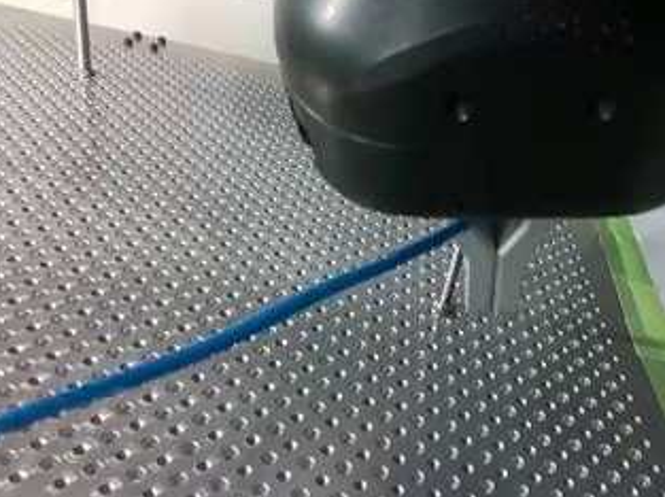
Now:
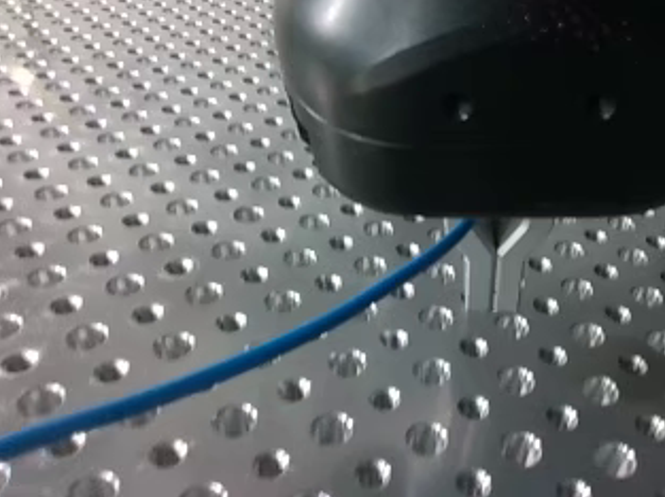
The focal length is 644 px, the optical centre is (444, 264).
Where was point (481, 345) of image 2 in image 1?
[435, 434]
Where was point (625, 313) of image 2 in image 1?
[498, 419]
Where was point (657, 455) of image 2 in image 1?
[501, 484]
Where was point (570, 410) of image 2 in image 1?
[470, 465]
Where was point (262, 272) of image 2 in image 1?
[338, 395]
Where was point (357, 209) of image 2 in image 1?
[376, 357]
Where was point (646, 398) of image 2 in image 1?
[501, 460]
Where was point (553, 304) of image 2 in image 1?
[467, 414]
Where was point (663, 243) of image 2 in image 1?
[521, 380]
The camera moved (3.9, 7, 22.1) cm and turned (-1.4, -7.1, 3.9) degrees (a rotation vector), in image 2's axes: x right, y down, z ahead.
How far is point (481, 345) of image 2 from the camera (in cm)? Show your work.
In image 1: (435, 434)
Lens distortion: small
Without the rotation = (435, 434) rotated by (1.4, 7.1, -3.9) degrees = (526, 416)
Parallax in y = 416 − 345 = 71 px
Pixels from centre = 416 − 264 = 152 px
Depth = (focal length × move down − pixels from centre × move ahead) / parallax = (644 × 7 − 152 × 22.1) / 71 = (4508 − 3359.2) / 71 = 1148.8 / 71 = 16.2 cm
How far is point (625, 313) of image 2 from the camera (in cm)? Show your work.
In image 1: (498, 419)
Lens distortion: small
Without the rotation = (498, 419) rotated by (1.4, 7.1, -3.9) degrees = (589, 398)
Parallax in y = 398 − 313 = 85 px
Pixels from centre = 398 − 264 = 134 px
Depth = (focal length × move down − pixels from centre × move ahead) / parallax = (644 × 7 − 134 × 22.1) / 85 = (4508 − 2961.4) / 85 = 1546.6 / 85 = 18.2 cm
